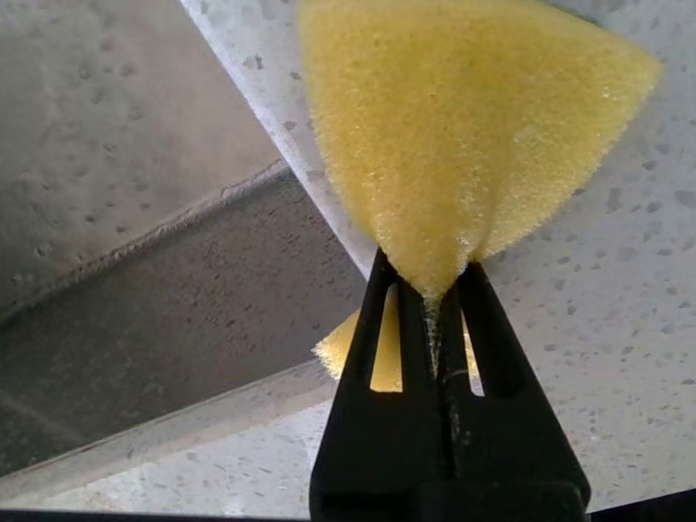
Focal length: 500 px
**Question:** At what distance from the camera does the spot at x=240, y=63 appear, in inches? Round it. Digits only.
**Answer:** 4

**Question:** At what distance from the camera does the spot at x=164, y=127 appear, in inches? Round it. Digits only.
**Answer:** 13

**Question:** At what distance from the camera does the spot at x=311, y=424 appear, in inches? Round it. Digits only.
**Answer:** 7

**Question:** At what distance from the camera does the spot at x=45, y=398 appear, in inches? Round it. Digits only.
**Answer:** 11

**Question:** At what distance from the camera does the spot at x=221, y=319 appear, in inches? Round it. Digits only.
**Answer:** 9

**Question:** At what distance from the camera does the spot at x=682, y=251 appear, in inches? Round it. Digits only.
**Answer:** 5

